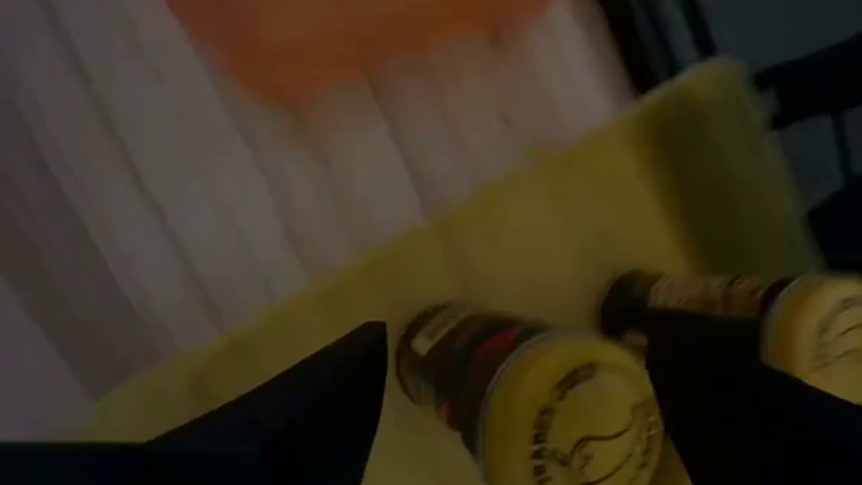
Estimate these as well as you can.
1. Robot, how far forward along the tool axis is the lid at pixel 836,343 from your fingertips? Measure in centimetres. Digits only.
4
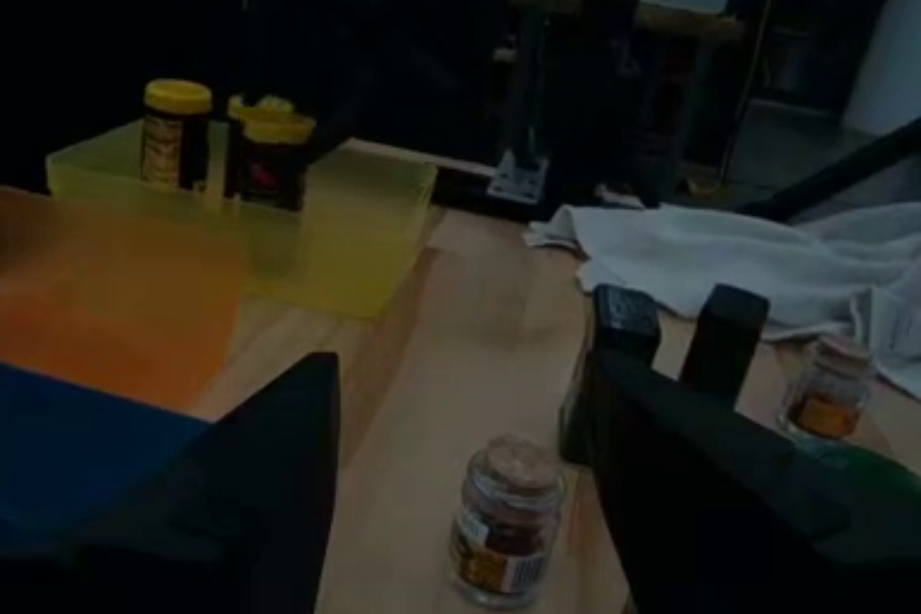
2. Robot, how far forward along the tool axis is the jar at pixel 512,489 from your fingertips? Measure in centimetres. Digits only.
16
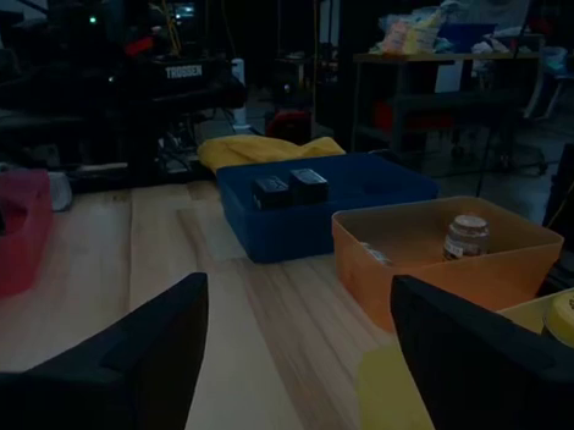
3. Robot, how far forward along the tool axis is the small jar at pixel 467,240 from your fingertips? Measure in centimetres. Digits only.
28
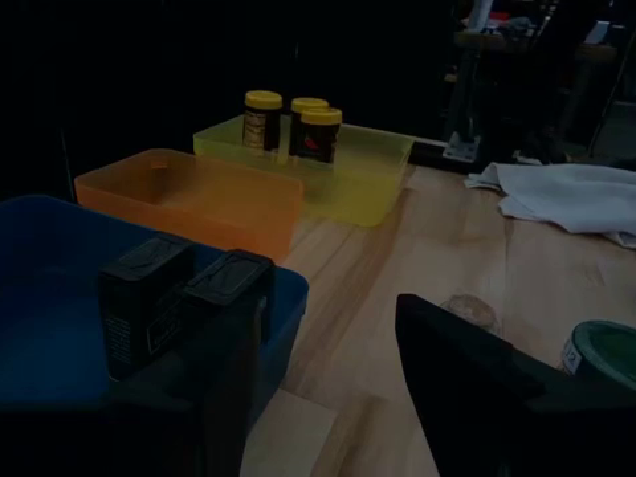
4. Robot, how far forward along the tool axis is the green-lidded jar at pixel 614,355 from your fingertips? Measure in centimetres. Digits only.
5
